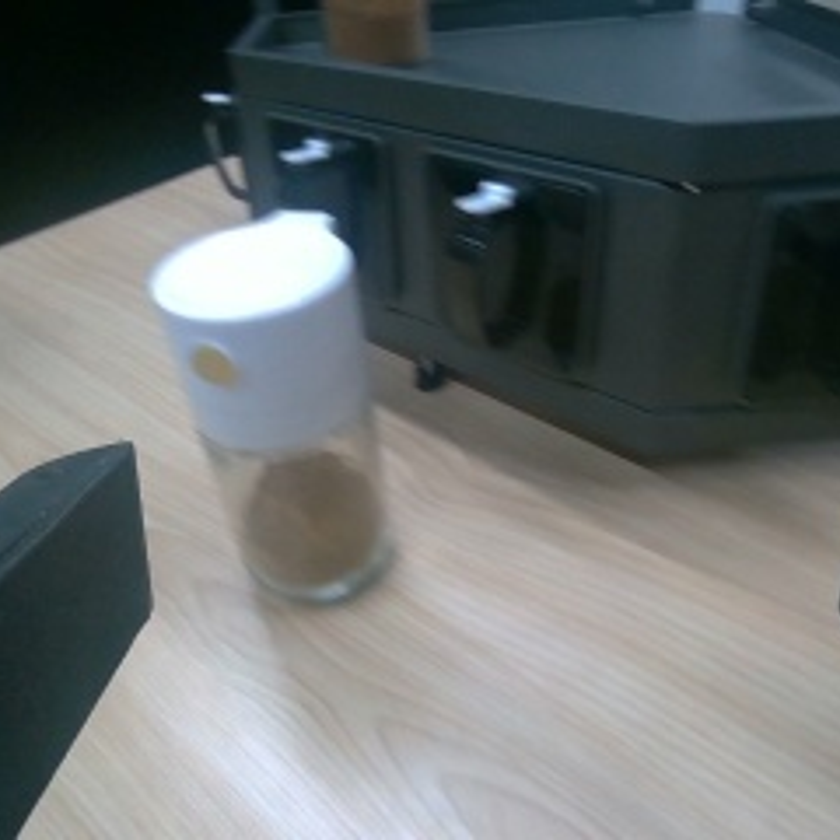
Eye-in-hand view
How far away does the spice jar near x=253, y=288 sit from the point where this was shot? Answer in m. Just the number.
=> 0.230
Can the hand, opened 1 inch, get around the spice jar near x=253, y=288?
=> No.
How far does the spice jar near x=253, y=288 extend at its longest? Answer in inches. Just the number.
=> 5.5
